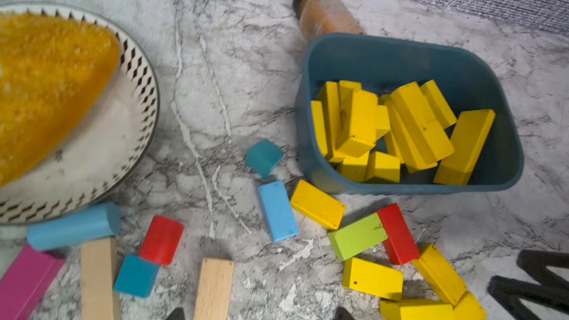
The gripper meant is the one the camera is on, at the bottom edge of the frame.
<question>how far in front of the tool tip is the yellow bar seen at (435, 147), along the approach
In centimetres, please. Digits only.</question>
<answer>17.5</answer>
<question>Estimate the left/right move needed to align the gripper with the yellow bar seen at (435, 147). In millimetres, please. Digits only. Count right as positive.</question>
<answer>195</answer>
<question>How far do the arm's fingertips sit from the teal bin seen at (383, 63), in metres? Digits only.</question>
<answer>0.306</answer>
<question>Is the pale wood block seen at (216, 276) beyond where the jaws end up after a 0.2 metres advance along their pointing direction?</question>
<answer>no</answer>
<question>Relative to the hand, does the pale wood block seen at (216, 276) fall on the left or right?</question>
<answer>left</answer>
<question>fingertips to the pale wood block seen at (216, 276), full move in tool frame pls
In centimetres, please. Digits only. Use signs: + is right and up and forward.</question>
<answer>-3.4, -6.2, 7.9</answer>
